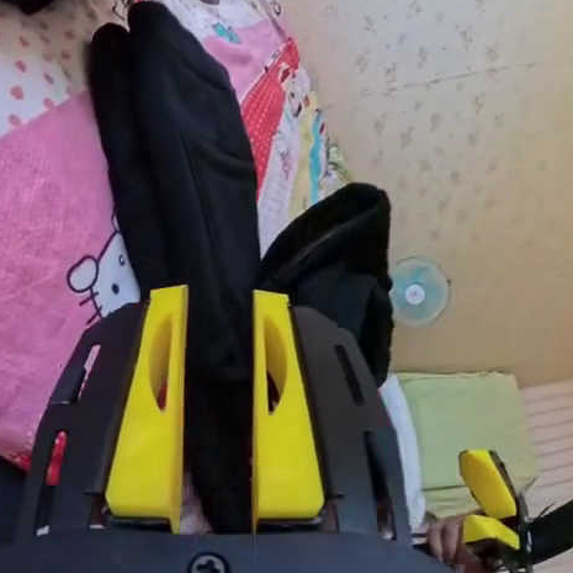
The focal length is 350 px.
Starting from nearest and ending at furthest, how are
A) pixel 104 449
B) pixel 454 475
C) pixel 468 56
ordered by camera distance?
1. pixel 104 449
2. pixel 468 56
3. pixel 454 475

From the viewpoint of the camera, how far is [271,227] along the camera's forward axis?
1.702 ft

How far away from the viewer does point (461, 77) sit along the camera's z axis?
129.2 centimetres

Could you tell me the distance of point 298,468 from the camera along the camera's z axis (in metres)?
0.069

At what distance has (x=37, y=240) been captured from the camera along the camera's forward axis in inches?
5.32

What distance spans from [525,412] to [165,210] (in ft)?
10.251

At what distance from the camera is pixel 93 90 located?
0.632 ft

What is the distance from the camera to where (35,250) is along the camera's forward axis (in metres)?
0.134

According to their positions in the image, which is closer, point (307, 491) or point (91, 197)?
point (307, 491)

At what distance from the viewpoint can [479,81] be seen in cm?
128.8

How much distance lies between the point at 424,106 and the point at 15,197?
166.7 centimetres

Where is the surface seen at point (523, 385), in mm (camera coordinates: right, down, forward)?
(1994, 773, 2497)

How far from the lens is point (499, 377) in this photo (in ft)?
7.771

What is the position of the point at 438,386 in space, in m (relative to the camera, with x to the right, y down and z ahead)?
(1.150, 0.721, 2.438)

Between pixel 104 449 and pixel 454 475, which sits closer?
pixel 104 449

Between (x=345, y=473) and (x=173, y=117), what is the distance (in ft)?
0.693

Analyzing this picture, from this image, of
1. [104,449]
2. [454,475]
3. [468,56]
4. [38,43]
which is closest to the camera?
[104,449]

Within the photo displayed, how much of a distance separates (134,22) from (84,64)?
5.0 centimetres

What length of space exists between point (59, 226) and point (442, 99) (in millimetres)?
1680

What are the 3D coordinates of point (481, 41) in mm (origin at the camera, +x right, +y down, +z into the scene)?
(876, -1036, 1174)

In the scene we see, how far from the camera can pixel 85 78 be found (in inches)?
7.38
